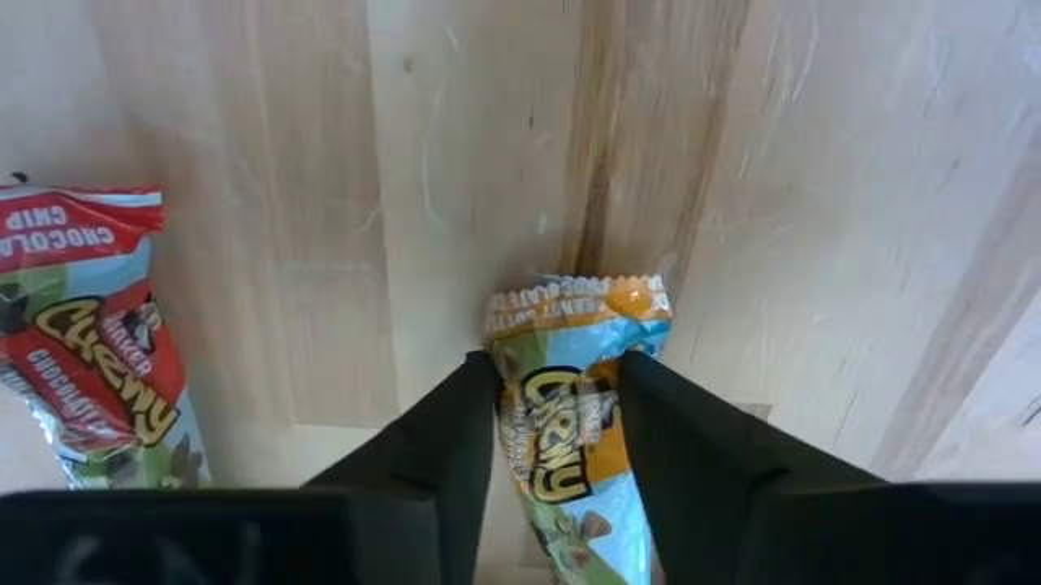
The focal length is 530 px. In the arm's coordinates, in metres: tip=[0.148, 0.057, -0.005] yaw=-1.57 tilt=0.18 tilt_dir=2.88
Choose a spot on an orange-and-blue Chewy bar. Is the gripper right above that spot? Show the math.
Orange-and-blue Chewy bar: at (571, 420)
Where the gripper would land: (569, 380)
Offset right in the image ≈ 0.000 m
Offset up in the image ≈ 0.000 m
Image right, in the arm's axes = (cos(yaw), sin(yaw)) = (cos(-1.57), sin(-1.57)) = (0.001, -1.000)
Image up, in the arm's axes = (-sin(yaw), cos(yaw)) = (1.000, 0.001)
Move = offset right · image right + offset up · image up = 0.000 · (0.001, -1.000) + 0.000 · (1.000, 0.001) = (0.000, 0.000) m
Goal = tip + move = (0.148, 0.057) + (0.000, 0.000) = (0.148, 0.057) m
Distance to move = √(0.000² + 0.000²) = 0.000 m
Lined up (within 0.02 m)? 0.000 < 0.02, so yes
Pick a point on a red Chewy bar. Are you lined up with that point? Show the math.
Red Chewy bar: at (100, 332)
Where the gripper would land: (569, 380)
Offset right in the image ≈ -0.084 m
Offset up in the image ≈ 0.017 m
Image right, in the arm's axes = (cos(yaw), sin(yaw)) = (cos(-1.57), sin(-1.57)) = (0.001, -1.000)
Image up, in the arm's axes = (-sin(yaw), cos(yaw)) = (1.000, 0.001)
Move = offset right · image right + offset up · image up = -0.084 · (0.001, -1.000) + 0.017 · (1.000, 0.001) = (0.017, 0.084) m
Goal = tip + move = (0.148, 0.057) + (0.017, 0.084) = (0.165, 0.141) m
Distance to move = √(0.017² + 0.084²) = 0.086 m
Lined up (within 0.02 m)? 0.086 ≥ 0.02, so no
